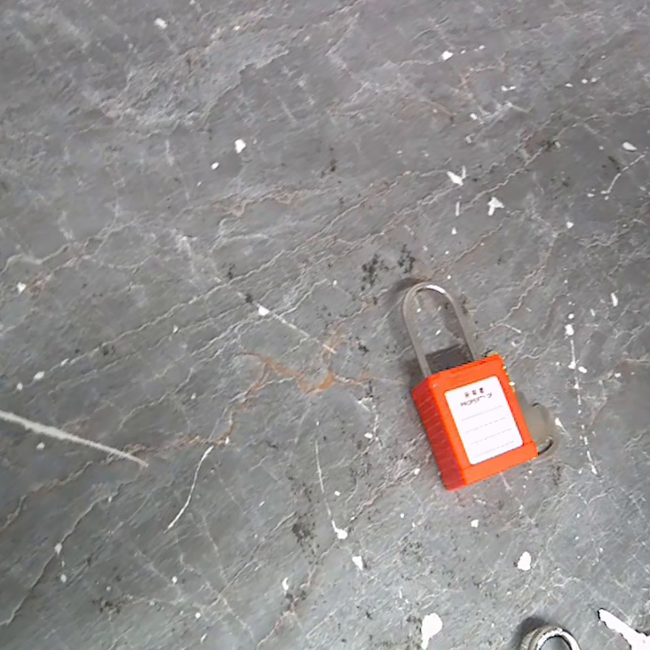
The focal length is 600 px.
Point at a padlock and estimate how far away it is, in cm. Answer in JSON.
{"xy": [465, 400], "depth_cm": 25.3}
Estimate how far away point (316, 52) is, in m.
0.309
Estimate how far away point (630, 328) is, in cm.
31.9
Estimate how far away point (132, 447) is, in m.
0.227
